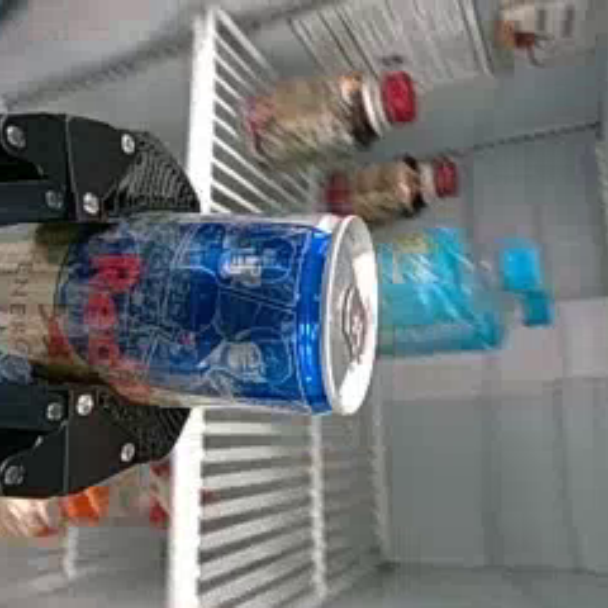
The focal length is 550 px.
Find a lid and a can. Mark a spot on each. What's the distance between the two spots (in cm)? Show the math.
Lid: at (348, 310), depth: about 13.8 cm
Can: at (203, 310), depth: about 12.6 cm
Gap across the image: about 3.2 cm
Depth gap = 13.8 - 12.6 = 1.2 cm
Straight-line distance = sqrt(gap across the image^2 + depth gap^2) = sqrt(3.2^2 + 1.2^2) = 3.4 cm
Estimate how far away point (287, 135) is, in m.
0.406
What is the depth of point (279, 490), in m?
0.432
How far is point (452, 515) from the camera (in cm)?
59.5
